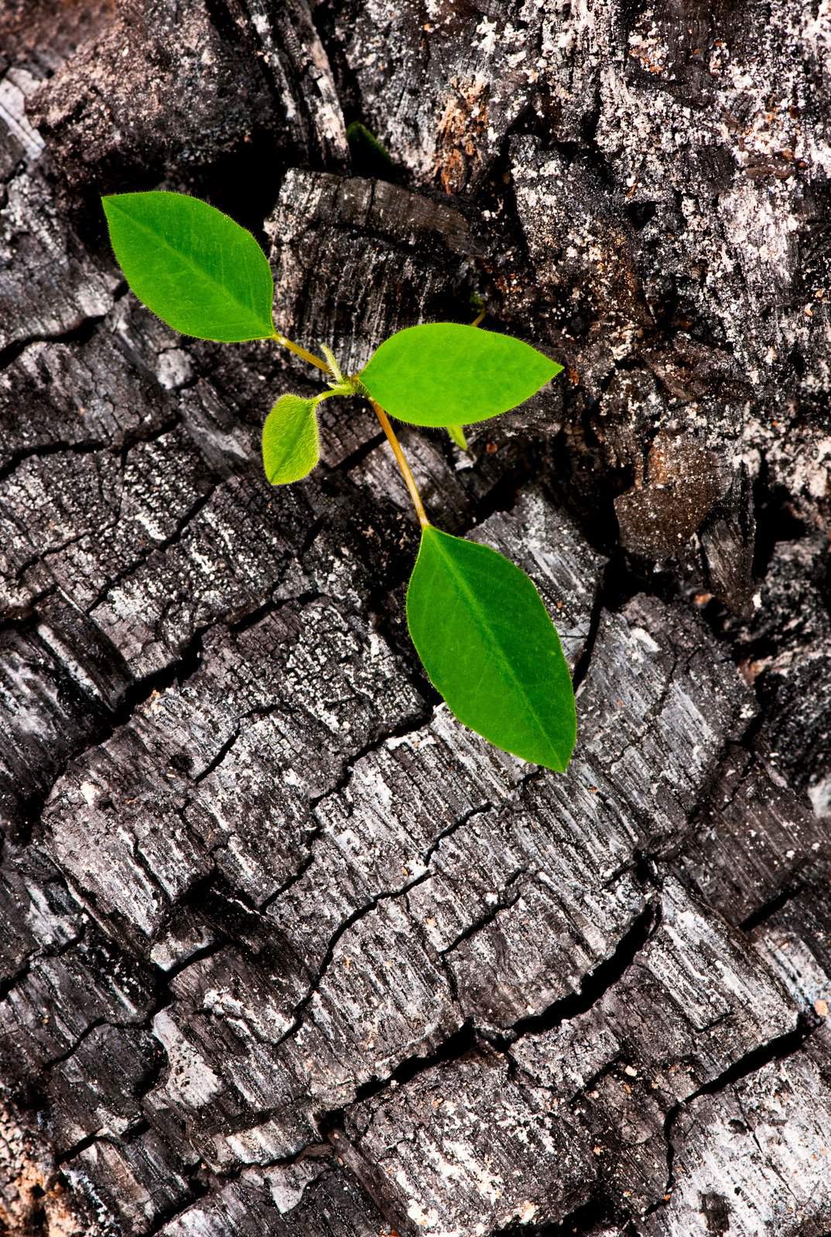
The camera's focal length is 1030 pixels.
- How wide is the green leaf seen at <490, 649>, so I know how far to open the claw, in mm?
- That'd be about 22 millimeters.
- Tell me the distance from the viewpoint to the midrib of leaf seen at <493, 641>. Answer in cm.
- I'd say 16.7 centimeters.
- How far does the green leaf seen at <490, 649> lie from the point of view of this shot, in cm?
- The depth is 16.7 centimeters.
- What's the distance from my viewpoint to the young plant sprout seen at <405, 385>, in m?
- I'd say 0.162 meters.
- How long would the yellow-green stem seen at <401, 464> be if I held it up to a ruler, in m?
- About 0.023 meters.
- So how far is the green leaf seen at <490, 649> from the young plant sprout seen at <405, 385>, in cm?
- 4.4 centimeters or so.
